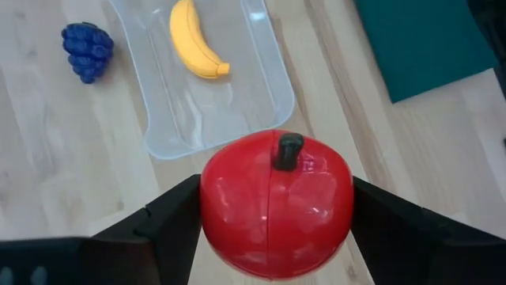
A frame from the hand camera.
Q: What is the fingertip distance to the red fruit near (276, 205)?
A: 1.3 inches
